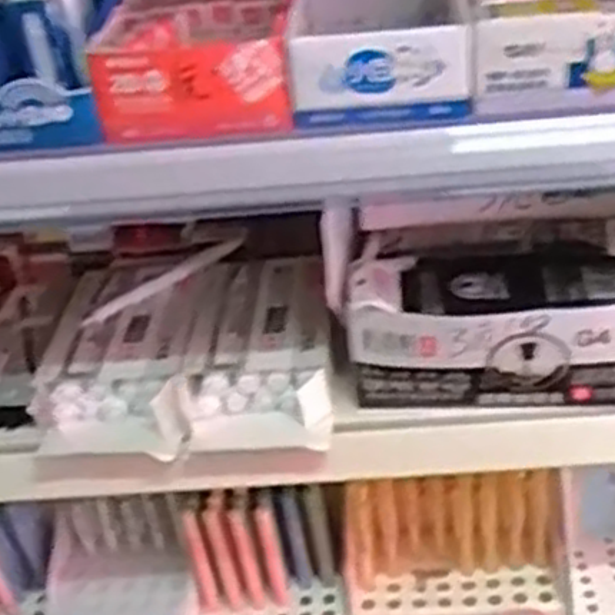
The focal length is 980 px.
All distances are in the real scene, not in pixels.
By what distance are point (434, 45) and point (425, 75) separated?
0.015 m

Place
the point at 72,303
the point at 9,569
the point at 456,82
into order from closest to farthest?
the point at 456,82
the point at 72,303
the point at 9,569

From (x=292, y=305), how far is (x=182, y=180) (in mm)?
164

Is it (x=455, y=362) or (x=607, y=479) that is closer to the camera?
(x=455, y=362)

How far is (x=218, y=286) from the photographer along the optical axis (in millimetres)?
698

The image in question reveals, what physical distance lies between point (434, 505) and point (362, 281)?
238 millimetres

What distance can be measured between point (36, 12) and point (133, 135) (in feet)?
0.257

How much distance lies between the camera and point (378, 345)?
59.4cm

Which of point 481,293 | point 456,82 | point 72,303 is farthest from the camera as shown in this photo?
point 72,303

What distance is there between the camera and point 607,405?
600 millimetres

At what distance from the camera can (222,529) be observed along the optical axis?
729 mm

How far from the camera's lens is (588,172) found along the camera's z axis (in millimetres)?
526

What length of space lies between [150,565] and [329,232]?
1.086 feet

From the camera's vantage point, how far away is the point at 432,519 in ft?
2.512

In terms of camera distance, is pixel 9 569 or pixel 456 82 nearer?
pixel 456 82

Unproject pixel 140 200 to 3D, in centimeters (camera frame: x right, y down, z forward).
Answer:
(-8.8, -5.6, 52.5)

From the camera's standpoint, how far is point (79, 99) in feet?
1.656

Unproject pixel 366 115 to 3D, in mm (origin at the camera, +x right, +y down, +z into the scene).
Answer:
(30, -97, 496)

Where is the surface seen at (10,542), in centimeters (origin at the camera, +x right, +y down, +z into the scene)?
(-22.6, 18.0, 76.7)

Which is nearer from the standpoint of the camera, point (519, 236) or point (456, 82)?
point (456, 82)

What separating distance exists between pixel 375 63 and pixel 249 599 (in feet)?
1.474

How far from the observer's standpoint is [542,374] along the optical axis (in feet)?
1.927

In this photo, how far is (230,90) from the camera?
1.625 ft
